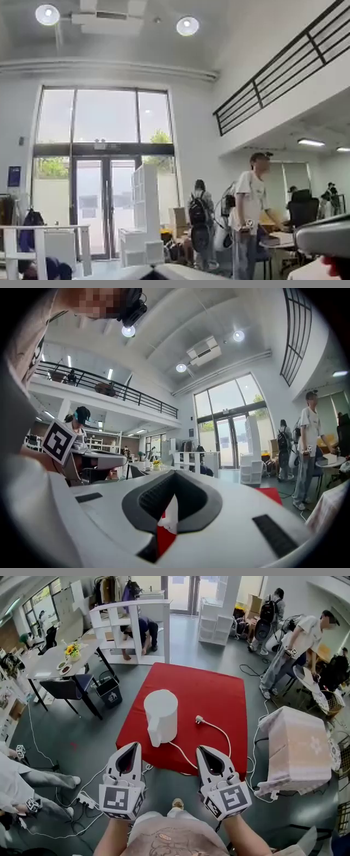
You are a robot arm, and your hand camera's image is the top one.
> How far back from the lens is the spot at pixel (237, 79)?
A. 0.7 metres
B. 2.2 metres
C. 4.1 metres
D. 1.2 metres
C
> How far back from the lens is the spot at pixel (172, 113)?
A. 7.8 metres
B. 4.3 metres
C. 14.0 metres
B
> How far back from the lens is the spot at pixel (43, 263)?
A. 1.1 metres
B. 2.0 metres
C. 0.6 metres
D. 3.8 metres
A
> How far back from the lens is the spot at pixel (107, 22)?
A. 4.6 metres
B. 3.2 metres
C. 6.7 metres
B
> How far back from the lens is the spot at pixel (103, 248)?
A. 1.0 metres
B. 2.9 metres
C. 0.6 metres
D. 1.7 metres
B
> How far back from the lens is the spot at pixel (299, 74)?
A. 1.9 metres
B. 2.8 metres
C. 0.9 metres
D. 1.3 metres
B
